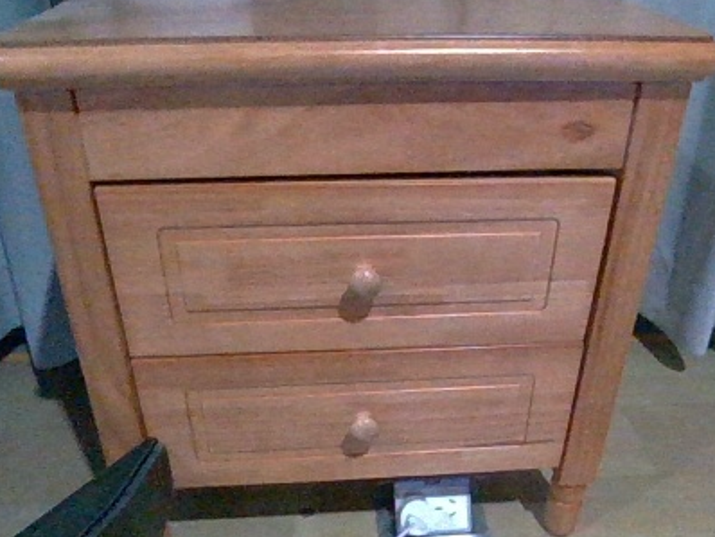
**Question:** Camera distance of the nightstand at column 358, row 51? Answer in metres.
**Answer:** It's 0.443 m away.

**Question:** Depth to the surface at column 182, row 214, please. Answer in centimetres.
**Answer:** It's about 49.3 cm away.

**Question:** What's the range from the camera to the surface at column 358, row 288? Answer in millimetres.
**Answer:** About 523 mm.

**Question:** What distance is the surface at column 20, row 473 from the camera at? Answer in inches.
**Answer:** About 31.8 in from the camera.

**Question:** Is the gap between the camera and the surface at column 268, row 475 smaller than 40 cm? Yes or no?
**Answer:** No

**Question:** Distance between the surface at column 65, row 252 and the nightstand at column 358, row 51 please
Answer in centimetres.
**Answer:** 23.8 cm or so.

